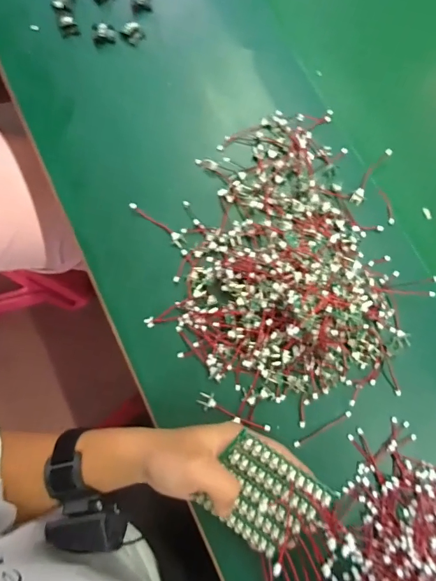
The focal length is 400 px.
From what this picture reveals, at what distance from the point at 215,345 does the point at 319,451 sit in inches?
5.27

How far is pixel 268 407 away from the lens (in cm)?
36.7

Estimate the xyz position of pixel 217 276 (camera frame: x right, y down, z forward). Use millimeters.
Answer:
(-1, -14, 378)

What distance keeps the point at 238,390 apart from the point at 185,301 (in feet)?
0.32

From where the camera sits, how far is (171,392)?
374 mm

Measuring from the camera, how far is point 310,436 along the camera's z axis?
1.190 feet

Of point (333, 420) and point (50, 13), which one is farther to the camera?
point (50, 13)

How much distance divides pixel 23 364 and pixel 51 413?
6.16 inches

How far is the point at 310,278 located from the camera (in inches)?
13.49

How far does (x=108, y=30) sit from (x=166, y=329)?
13.17 inches

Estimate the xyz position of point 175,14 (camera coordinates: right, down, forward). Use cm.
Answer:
(-9.9, -64.9, 93.6)

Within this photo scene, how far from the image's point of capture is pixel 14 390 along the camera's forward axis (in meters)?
1.11

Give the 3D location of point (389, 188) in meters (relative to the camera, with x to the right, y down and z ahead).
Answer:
(0.453, -0.270, 1.051)

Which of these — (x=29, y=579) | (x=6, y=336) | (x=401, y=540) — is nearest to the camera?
(x=29, y=579)

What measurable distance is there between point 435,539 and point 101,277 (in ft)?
1.22

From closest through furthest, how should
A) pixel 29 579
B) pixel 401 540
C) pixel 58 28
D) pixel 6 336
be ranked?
pixel 29 579, pixel 401 540, pixel 58 28, pixel 6 336

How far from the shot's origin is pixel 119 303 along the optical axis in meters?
0.38

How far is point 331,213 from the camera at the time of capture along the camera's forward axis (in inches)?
15.33

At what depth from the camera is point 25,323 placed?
1102 millimetres

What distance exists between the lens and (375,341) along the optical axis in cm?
36.8

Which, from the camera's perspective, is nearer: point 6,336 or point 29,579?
point 29,579

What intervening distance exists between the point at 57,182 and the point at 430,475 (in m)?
0.45

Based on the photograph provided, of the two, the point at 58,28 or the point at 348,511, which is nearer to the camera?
the point at 348,511
